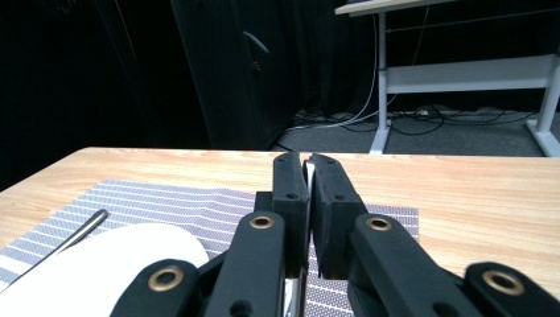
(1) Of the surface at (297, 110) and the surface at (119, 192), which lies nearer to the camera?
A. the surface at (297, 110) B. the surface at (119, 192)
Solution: B.
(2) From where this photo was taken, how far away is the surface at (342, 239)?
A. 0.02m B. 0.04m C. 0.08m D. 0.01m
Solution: C.
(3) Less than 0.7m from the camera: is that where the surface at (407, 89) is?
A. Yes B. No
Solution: B.
